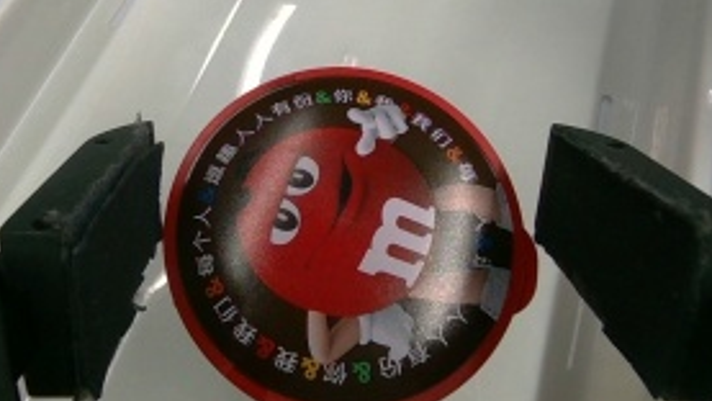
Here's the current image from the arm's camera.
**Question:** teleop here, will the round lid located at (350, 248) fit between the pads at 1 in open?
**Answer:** No.

